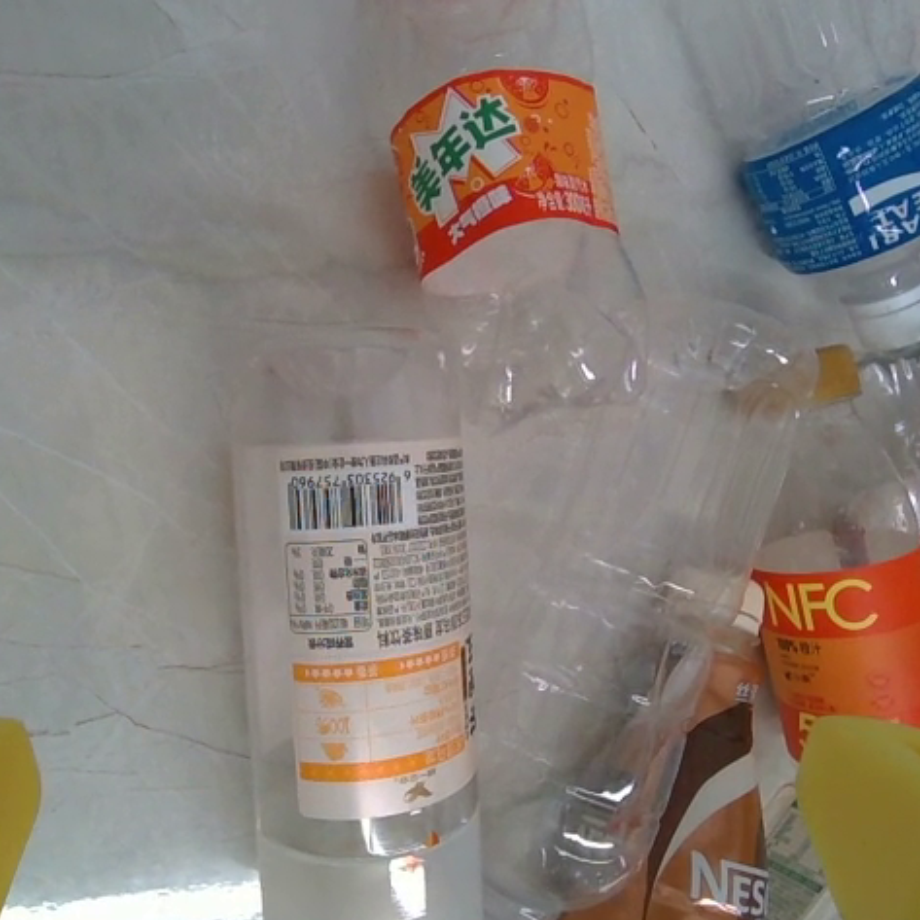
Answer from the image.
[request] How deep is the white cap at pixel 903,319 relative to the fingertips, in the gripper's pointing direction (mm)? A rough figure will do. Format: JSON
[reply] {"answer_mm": 206}
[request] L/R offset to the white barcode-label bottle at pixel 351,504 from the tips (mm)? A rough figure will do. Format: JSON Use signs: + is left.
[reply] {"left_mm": 14}
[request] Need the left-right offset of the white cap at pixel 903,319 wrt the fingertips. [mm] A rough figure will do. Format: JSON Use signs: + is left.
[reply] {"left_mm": -181}
